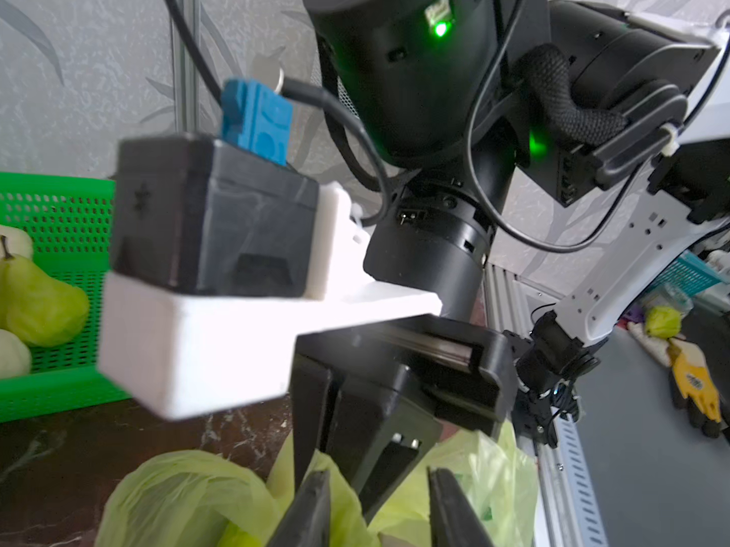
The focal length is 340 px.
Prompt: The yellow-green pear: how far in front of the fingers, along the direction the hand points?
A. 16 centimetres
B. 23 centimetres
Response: B

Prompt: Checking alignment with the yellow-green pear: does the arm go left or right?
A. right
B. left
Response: B

